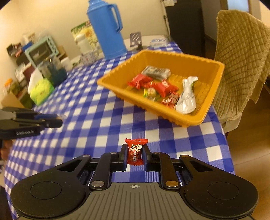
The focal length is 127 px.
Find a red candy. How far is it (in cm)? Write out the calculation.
Pixel: (136, 151)
Endpoints: (136, 165), (136, 138)
Span in the image = 165 − 138 = 27 px
Real span ≈ 3.0 cm
Distance = focal length × real span / span in the image = 127 × 3.0 / 27 = 14.1 cm
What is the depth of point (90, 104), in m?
0.376
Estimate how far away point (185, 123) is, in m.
0.226
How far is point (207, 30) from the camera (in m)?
2.264
